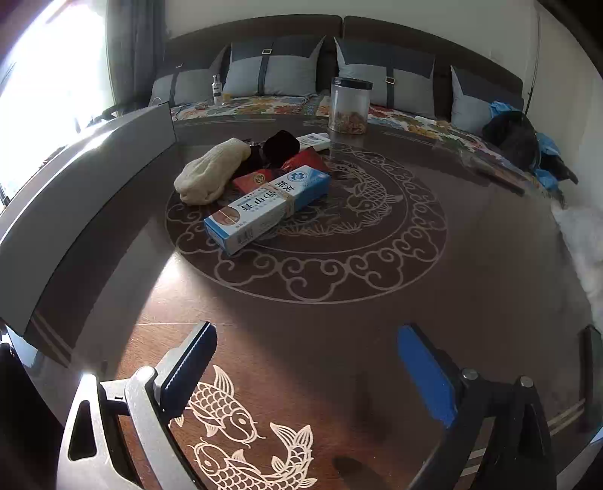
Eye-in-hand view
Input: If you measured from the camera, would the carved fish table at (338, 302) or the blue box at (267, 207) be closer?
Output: the carved fish table
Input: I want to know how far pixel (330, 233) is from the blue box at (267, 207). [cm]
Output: about 6.5 cm
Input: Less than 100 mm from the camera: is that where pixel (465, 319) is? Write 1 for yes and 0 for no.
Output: 0
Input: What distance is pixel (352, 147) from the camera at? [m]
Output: about 0.373 m
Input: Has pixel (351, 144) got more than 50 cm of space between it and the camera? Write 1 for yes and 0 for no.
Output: 0
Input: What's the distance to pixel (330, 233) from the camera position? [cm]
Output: about 22.6 cm
